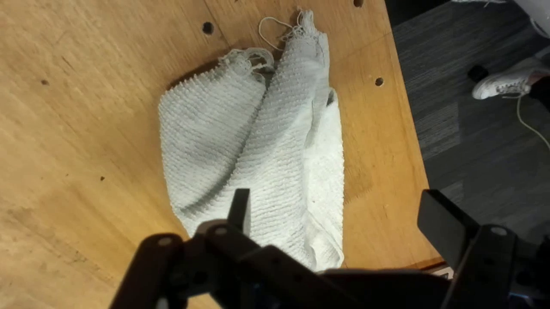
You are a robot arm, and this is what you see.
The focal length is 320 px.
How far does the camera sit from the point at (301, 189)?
32.6 cm.
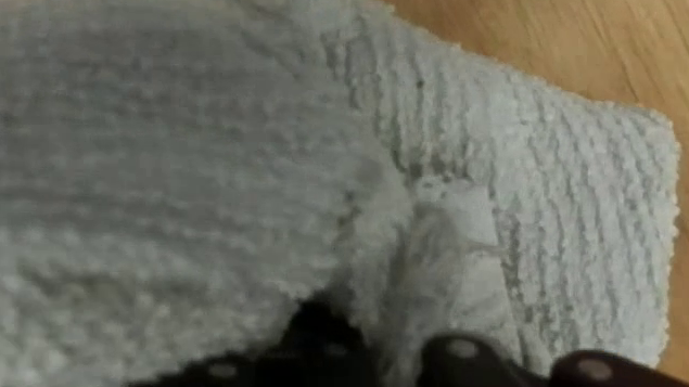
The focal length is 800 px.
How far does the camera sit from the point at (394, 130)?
15.2 cm.
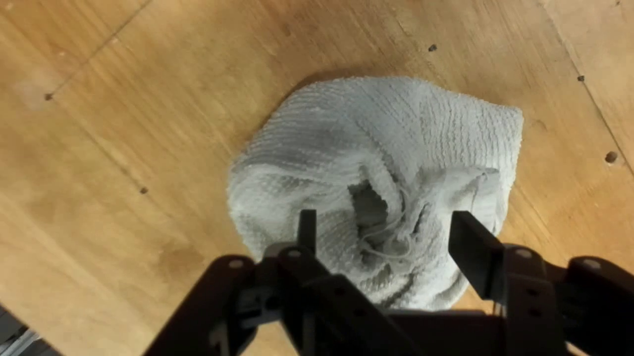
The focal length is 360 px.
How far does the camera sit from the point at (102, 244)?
27.7 cm.
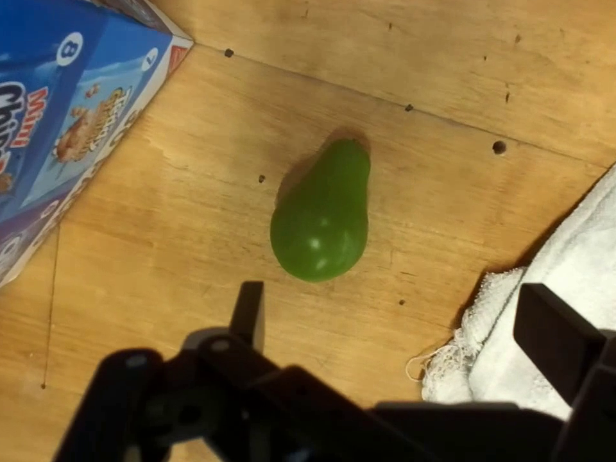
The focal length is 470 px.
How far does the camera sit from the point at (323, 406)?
8.6 cm.
